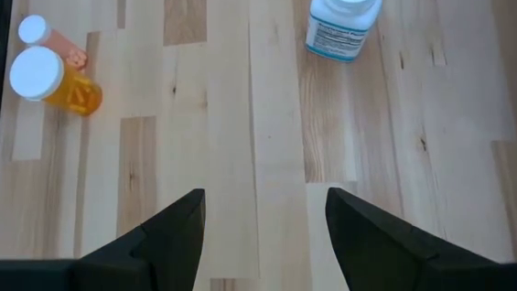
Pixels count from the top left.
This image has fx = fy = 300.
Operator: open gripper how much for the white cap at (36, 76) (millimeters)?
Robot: About 46 mm.
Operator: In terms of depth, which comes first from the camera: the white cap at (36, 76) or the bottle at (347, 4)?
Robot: The bottle.
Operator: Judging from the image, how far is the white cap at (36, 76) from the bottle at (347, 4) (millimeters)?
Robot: About 248 mm.
